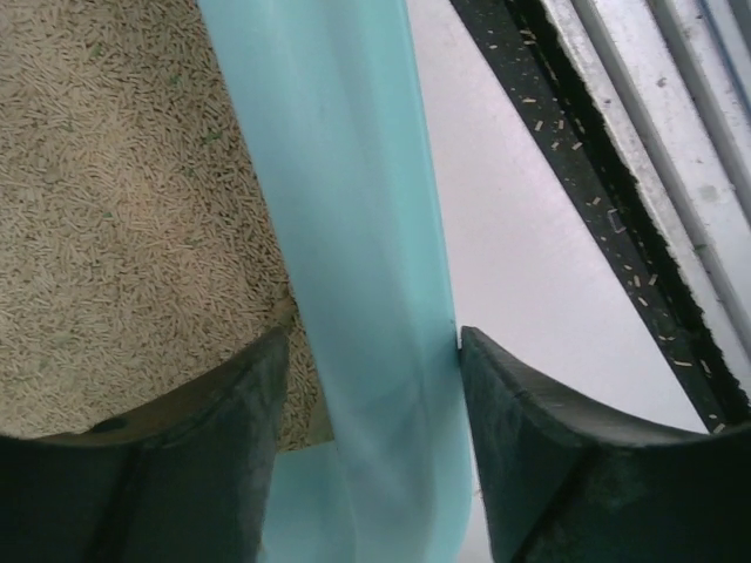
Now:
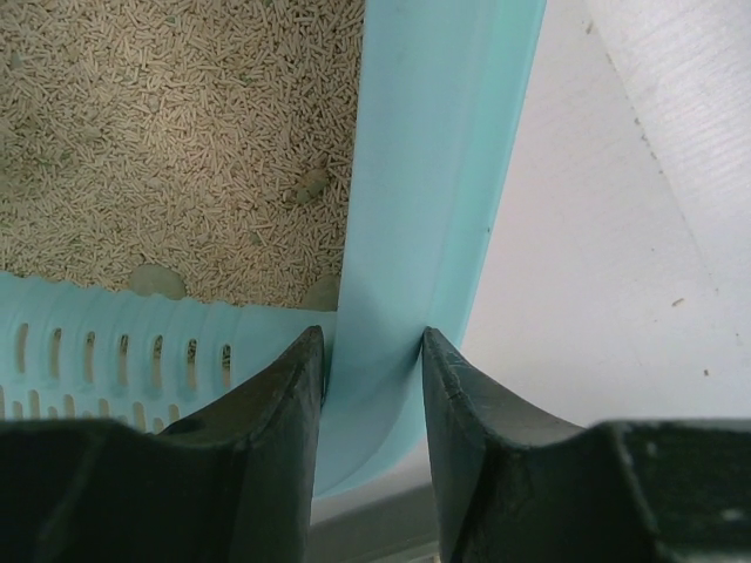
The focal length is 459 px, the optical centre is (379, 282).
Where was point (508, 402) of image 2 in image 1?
on the gripper
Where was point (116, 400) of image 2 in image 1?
out of view
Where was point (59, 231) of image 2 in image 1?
out of view
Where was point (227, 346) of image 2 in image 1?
out of view
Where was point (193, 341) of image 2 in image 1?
out of view
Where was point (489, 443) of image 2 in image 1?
on the gripper
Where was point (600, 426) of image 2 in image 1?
on the gripper
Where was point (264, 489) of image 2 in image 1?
on the gripper
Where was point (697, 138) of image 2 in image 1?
hidden
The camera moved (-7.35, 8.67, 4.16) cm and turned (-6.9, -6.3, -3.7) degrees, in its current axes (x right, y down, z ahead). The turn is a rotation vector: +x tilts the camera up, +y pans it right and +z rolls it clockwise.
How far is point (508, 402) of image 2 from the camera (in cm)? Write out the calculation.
Match in image 1: it moves with the camera, so can't triangulate
Depth ≈ 8.6 cm
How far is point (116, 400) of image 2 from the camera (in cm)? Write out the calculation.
Match in image 1: out of view, so can't triangulate
Depth ≈ 17.7 cm
